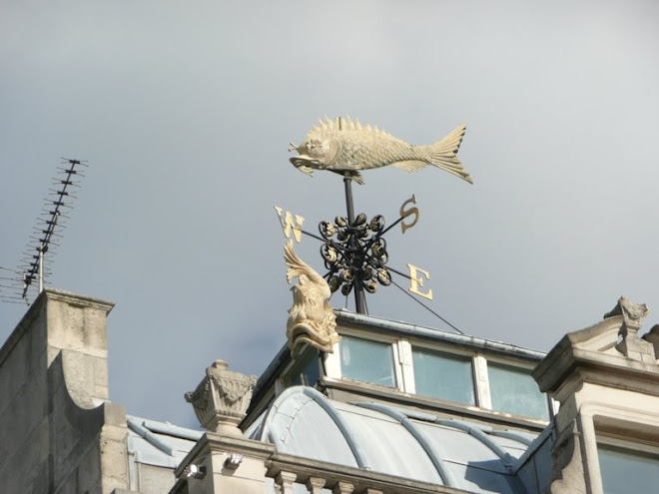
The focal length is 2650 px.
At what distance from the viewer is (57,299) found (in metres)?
35.8

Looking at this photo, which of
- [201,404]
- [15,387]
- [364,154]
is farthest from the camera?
[364,154]

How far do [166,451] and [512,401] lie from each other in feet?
24.7

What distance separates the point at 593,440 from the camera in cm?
3225

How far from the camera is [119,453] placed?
33.7 m

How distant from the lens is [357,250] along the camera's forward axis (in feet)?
143

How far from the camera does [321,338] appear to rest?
39.2 m

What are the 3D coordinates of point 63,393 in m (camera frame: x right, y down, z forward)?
(-3.53, 1.95, 35.16)

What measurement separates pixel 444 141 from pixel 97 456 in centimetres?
1361

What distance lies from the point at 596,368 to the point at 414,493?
2785 mm

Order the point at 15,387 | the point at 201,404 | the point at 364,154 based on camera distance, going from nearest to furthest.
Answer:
the point at 201,404
the point at 15,387
the point at 364,154

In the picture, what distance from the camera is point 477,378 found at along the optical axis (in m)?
41.1

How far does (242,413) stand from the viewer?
3089 cm

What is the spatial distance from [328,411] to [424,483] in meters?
3.32

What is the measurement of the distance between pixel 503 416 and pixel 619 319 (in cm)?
769

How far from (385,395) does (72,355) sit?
5.94 m

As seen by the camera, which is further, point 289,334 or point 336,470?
point 289,334

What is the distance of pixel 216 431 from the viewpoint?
101 feet

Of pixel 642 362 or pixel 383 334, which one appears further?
pixel 383 334

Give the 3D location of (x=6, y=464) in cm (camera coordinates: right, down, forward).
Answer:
(-443, 299, 3634)

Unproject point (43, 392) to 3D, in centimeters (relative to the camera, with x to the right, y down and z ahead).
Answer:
(-386, 197, 3578)

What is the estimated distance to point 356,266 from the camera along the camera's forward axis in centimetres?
4341
